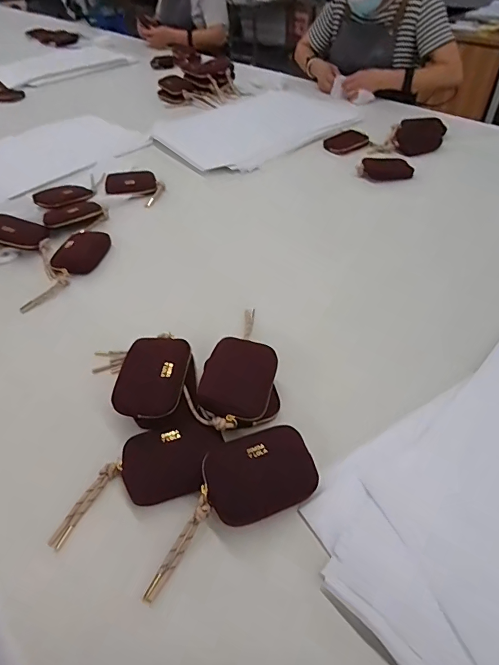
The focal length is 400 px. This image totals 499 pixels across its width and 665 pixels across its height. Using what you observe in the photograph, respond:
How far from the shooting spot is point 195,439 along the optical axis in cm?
45.5

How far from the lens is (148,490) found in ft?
1.43

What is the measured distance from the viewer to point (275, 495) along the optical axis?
418 millimetres

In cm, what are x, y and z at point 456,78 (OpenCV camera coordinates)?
(62.4, -76.7, 119.8)

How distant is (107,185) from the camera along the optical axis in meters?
0.88

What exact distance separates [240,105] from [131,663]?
130.0 cm

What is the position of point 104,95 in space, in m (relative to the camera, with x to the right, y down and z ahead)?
(-0.569, -0.928, 1.556)

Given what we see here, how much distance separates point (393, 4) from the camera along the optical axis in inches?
45.97

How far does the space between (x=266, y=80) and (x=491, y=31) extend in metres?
1.38

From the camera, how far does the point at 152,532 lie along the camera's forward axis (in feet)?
1.36

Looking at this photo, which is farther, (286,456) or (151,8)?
(151,8)

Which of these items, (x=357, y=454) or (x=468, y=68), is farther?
(x=468, y=68)

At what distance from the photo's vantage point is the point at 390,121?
1137mm

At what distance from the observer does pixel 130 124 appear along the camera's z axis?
1.58m

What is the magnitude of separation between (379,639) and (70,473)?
0.40m

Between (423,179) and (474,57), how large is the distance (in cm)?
175.2

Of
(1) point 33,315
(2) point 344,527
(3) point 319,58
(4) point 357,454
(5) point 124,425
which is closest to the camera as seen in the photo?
(2) point 344,527

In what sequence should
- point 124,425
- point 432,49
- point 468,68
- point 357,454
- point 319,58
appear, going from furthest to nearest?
1. point 468,68
2. point 319,58
3. point 432,49
4. point 124,425
5. point 357,454

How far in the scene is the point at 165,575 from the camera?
0.39 metres

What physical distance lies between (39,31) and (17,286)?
6.476 ft

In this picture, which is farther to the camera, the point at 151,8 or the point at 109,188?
the point at 151,8

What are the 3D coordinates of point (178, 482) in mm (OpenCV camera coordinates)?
(-78, 165, 436)

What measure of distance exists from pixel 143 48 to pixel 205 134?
3.647 feet
